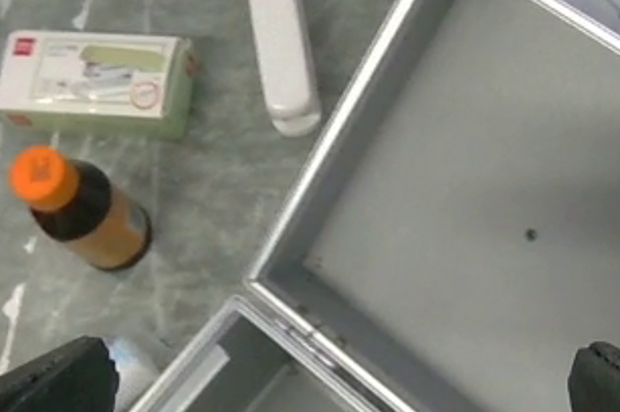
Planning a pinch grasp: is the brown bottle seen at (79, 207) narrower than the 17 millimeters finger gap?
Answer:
no
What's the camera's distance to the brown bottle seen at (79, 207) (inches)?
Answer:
15.8
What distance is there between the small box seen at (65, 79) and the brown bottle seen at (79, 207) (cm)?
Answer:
11.2
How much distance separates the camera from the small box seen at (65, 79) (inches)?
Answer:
18.5
